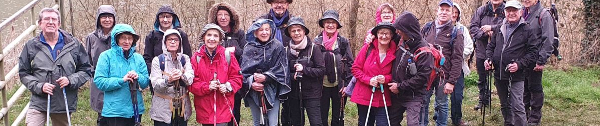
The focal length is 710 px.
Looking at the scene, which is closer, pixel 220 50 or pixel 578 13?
pixel 220 50

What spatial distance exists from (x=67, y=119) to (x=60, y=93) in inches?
12.7

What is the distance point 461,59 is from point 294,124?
165 cm

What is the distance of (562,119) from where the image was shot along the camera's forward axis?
7895mm

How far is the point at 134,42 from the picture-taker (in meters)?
5.78

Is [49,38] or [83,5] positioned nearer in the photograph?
[49,38]

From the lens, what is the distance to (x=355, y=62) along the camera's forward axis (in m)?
6.11

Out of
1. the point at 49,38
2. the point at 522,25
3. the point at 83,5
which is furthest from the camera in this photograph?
the point at 83,5

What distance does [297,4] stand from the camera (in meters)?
11.7

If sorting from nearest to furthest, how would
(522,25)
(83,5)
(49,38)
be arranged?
(49,38)
(522,25)
(83,5)

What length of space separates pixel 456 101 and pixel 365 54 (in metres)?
1.86

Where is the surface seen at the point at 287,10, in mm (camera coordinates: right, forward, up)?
(-115, 6928, 511)

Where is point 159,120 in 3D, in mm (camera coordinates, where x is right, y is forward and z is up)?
(-1113, 5757, -460)

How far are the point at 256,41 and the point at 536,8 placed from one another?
287cm

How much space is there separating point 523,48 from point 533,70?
1.14 feet

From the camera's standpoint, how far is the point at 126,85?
5658mm

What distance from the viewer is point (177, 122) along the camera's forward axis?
5.93 meters

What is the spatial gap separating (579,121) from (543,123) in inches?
18.6

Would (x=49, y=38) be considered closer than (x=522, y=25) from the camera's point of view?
Yes

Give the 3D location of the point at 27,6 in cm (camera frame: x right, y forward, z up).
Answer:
(-234, 638, 49)

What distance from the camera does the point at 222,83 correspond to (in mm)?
5758

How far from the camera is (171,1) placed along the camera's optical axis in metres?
11.2

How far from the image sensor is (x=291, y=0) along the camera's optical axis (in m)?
6.90
